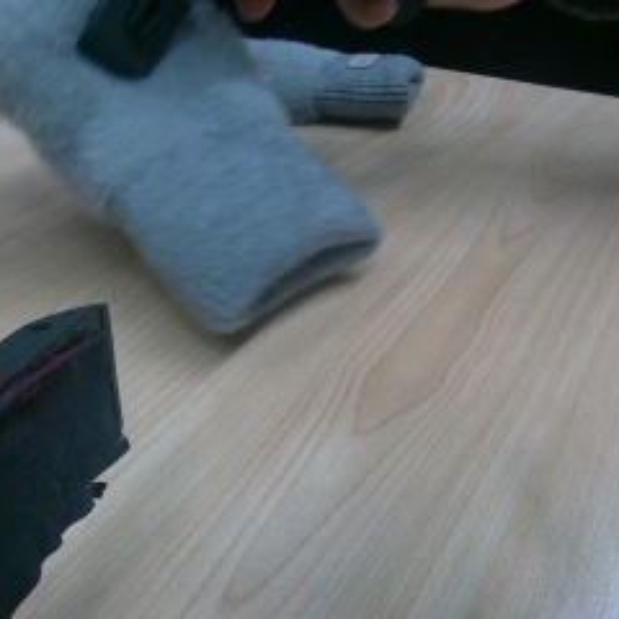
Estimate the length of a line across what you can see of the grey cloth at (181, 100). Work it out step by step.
Real size: about 9.0 cm
Opposite edges: (84, 203), (241, 38)
Apparent size = sqrt((241 - 84)^2 + (203 - 38)^2) = 228 px
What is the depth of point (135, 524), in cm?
14.5
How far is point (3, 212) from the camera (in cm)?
28.0
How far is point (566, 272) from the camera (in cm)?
23.3
